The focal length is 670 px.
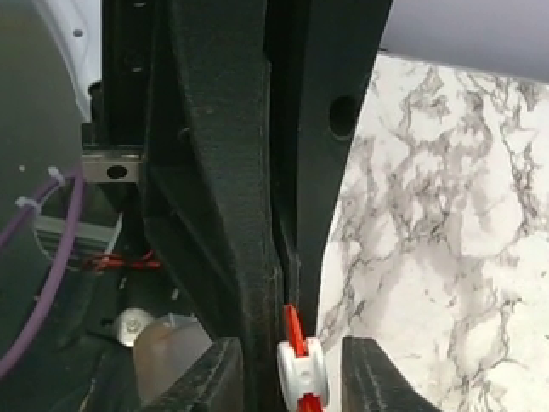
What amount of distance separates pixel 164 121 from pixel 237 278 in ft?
0.160

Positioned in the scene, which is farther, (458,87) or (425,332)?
(458,87)

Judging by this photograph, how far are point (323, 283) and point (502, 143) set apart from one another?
0.218m

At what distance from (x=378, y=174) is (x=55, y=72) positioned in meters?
0.303

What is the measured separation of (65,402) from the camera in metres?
0.437

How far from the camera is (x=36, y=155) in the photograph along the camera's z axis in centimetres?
56.3

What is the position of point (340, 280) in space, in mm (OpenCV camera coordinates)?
(50, 56, 498)

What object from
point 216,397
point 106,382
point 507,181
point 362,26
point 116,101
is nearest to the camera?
point 216,397

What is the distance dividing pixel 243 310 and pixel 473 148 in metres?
0.466

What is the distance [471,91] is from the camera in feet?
2.047

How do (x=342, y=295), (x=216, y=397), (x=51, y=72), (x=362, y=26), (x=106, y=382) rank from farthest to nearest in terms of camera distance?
(x=51, y=72), (x=342, y=295), (x=106, y=382), (x=362, y=26), (x=216, y=397)

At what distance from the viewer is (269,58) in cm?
16.1

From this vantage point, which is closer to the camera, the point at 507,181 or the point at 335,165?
the point at 335,165

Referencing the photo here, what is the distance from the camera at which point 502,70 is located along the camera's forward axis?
67.9cm

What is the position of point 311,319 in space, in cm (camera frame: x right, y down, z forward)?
(0.9, 2.8, 16.3)

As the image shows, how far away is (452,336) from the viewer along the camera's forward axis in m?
0.470

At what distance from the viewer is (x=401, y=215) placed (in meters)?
0.536

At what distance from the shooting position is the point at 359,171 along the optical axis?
0.562 metres

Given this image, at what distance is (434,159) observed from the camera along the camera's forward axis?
1.876ft

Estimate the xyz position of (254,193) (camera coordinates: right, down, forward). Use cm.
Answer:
(-0.4, -0.3, 15.7)

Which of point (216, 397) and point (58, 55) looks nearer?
point (216, 397)

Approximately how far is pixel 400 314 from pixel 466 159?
0.167 m

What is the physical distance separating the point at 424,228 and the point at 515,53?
0.246 metres
